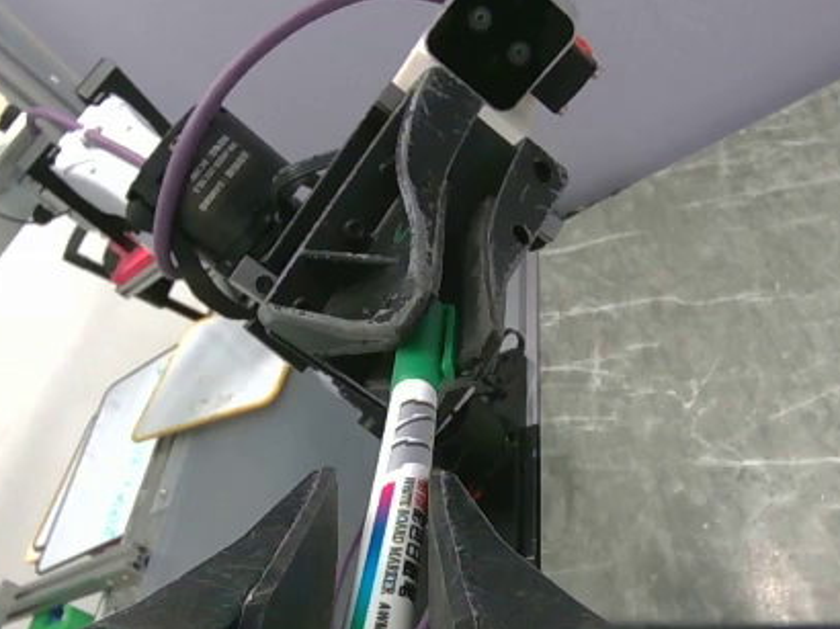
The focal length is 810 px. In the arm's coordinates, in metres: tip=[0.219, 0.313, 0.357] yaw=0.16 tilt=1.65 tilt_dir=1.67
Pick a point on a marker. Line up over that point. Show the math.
Marker: at (400, 494)
Going straight down, the gripper lands: below the picture
Gap right in the picture: about 0.009 m
Gap up in the picture: about -0.009 m (as if seen from straight overhead; perspective puts the point's pixel above the landing spot)
Picture right, in the arm's axes = (cos(yaw), sin(yaw)) = (cos(0.16), sin(0.16)) = (0.987, 0.159)
Picture up, in the arm's axes = (-sin(yaw), cos(yaw)) = (-0.159, 0.987)
Move = gap right * picture right + gap up * picture up = 0.009 * (0.987, 0.159) + (-0.009) * (-0.159, 0.987) = (0.010, -0.007) m
New position = tip + move = (0.219, 0.313) + (0.010, -0.007) = (0.229, 0.306) m
Length of the move = sqrt(0.010^2 + (-0.007)^2) = 0.012 m
Lined up to begin with (within 0.02 m)? 0.012 < 0.02, so yes
